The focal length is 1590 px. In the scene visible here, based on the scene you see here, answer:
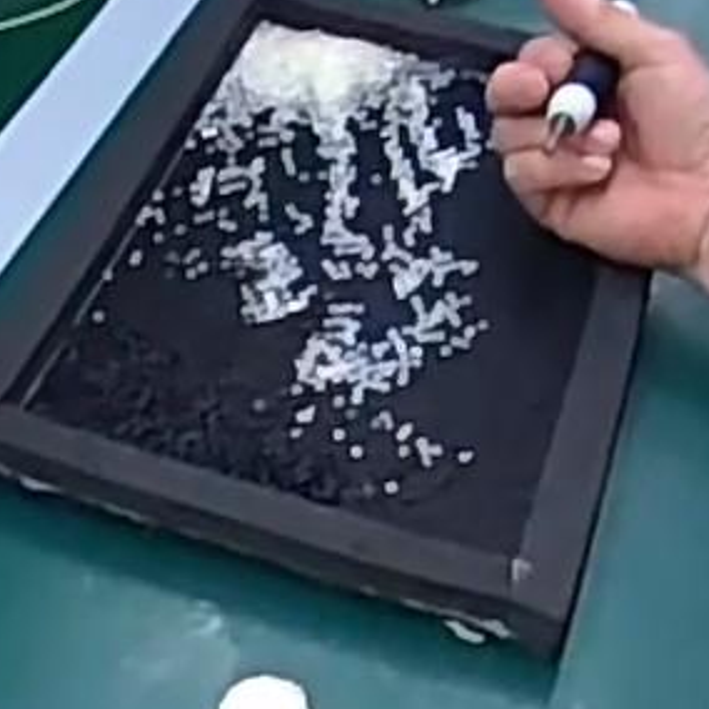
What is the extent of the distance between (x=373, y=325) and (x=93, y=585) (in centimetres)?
14.7

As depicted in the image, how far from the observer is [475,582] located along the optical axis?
0.509m

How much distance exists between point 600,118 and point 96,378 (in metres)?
0.211

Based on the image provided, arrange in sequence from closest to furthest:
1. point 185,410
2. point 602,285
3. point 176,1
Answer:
1. point 185,410
2. point 602,285
3. point 176,1

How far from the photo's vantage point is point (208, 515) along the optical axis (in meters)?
0.520

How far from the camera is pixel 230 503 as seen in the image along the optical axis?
0.519 m

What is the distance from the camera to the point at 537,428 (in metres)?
0.564

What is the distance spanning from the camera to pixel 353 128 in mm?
693

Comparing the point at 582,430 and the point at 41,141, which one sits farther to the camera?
the point at 41,141

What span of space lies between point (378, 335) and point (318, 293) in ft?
0.102

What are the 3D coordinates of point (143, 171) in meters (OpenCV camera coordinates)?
(-0.088, -0.076, 0.656)

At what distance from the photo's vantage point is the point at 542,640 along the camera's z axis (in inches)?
20.10

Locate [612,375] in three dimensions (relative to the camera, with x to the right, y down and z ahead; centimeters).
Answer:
(9.4, 0.7, 58.5)

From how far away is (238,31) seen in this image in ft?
2.380

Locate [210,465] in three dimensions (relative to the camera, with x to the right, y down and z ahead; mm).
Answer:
(-49, 37, 544)

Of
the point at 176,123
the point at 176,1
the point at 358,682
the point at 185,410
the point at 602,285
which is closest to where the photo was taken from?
the point at 358,682

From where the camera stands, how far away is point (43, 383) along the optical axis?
55.6cm

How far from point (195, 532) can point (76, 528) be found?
4.4cm

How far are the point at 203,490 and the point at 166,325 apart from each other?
0.305 feet

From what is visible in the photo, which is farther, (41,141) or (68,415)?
(41,141)

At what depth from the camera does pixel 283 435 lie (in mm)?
559

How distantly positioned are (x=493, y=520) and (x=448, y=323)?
10.0 cm

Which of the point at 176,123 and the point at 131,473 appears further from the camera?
the point at 176,123
